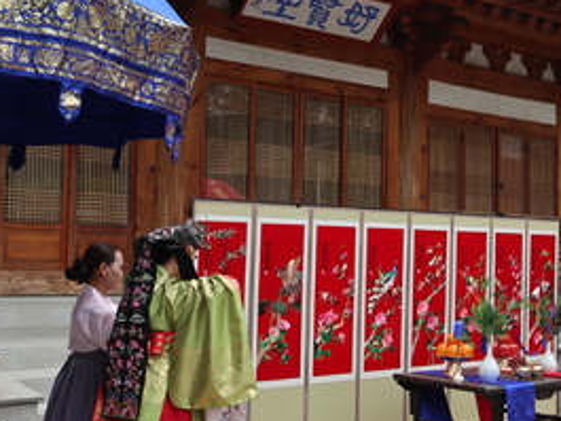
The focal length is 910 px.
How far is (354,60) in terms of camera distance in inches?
361

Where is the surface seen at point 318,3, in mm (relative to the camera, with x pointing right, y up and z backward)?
(362, 1943, -8464)

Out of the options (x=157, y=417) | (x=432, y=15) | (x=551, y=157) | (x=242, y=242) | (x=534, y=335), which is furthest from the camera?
(x=551, y=157)

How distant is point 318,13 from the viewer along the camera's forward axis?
855 centimetres

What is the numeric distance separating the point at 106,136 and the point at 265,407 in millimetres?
2297

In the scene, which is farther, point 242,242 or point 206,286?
point 242,242

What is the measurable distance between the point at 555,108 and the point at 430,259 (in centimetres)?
479

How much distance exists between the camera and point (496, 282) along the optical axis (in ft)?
24.9

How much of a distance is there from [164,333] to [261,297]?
5.67 feet

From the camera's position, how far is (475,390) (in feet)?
18.9

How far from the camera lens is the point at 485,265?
7.52m

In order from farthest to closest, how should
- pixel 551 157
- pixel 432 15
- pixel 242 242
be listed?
pixel 551 157 > pixel 432 15 > pixel 242 242

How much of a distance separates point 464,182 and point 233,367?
6.07 meters

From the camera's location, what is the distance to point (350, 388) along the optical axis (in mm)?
6805

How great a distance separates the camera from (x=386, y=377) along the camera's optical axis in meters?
7.00

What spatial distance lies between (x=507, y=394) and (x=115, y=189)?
3.93 metres

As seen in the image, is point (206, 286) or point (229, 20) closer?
point (206, 286)

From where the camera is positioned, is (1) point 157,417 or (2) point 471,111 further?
(2) point 471,111

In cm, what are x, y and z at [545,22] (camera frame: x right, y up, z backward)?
(281, 201, -932)

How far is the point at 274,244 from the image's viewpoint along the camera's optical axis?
6388mm

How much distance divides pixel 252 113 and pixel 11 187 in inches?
87.3

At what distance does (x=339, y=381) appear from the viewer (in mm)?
6745

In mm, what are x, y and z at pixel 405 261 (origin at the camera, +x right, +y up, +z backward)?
(989, -402, -7104)
